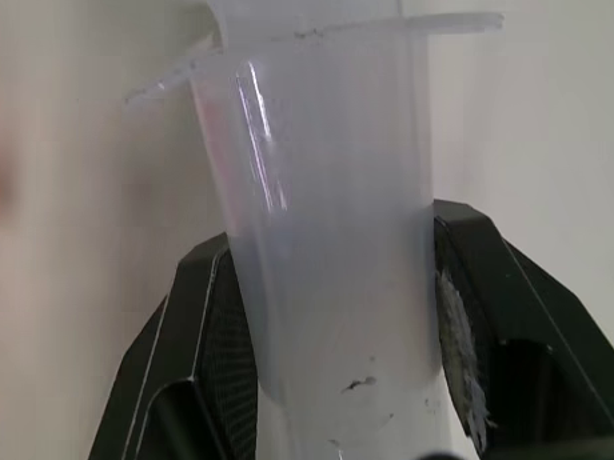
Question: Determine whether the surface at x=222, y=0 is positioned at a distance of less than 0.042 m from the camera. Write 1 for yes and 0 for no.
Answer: 0

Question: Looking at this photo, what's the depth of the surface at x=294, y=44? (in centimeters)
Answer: ~6.8 cm

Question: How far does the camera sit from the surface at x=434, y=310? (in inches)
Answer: ~3.3 in

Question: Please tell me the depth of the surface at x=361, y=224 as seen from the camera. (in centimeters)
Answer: ~7.5 cm

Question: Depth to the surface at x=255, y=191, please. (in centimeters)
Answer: ~7.5 cm

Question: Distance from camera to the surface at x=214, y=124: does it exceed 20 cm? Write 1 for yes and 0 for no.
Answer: 0

